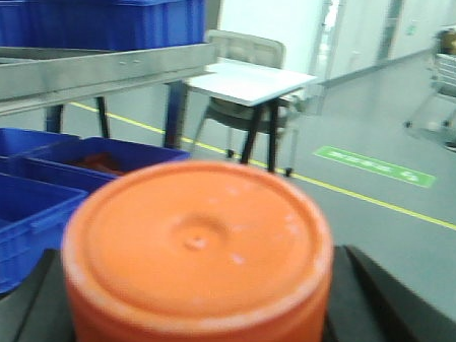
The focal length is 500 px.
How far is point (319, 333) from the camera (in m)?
0.08
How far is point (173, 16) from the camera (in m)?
1.31
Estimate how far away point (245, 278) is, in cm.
7.5
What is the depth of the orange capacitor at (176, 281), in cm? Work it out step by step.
Actual span: about 4.2 cm
Opposite edges: (65, 281), (330, 281)
Span in pixels = 330 - 65 = 265 px
Depth = focal length * actual span / span in pixels = 500 * 4.2 / 265 = 7.9 cm
